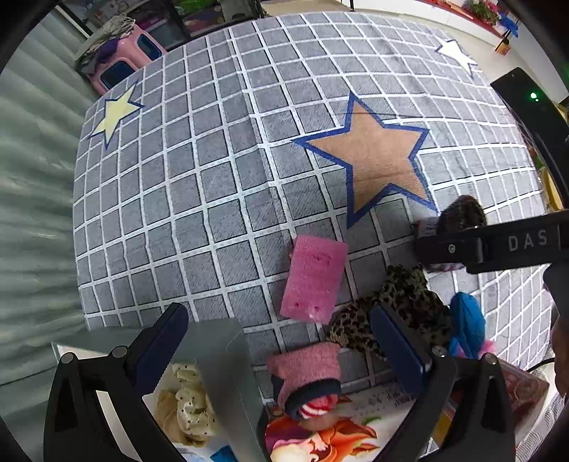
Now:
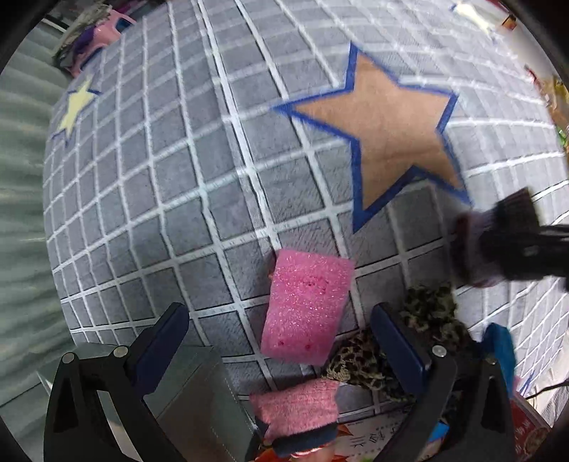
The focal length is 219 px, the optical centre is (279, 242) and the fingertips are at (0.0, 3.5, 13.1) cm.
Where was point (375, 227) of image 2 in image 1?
[363, 225]
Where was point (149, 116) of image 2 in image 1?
[195, 135]
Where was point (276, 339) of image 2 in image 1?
[293, 301]
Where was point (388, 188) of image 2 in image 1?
[371, 199]
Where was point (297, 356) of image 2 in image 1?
[308, 316]
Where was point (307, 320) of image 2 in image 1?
[316, 287]
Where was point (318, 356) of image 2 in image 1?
[324, 316]
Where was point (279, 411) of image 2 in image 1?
[293, 366]
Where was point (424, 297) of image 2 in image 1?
[400, 270]
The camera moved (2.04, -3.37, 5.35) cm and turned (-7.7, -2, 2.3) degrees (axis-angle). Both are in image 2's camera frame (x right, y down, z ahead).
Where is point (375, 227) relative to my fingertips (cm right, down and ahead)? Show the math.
In image 1: (363, 225)
Lens distortion: small
Without the rotation = (363, 225) rotated by (7.7, 2, -2.3) degrees = (372, 191)
Shift in y = 191 - 227 = -36 px
Pixels from centre = 191 - 242 = -51 px
Depth = (focal length * move down - pixels from centre * move ahead) / shift = (219 * (-3.37) - (-51) * 5.35) / (-36) = (-738.03 - (-272.85)) / (-36) = -465.18 / (-36) = 12.9 cm
Right of the camera ≈ 6.1 cm
Down from the camera ≈ -0.9 cm
Offset = (right, down, depth) - fingertips = (6.1, -0.9, 12.9) - (0.0, 3.5, 13.1) = (6.1, -4.4, -0.2) cm
Between the fingers? no
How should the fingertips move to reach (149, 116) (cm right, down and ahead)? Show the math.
In image 1: (195, 135)
Lens distortion: too large to triangulate
Estimated depth ≈ 14.0 cm
Right of the camera ≈ -11.1 cm
Down from the camera ≈ -10.8 cm
Offset = (right, down, depth) - fingertips = (-11.1, -10.8, 14.0) - (0.0, 3.5, 13.1) = (-11.1, -14.3, 0.9) cm
Between the fingers? no
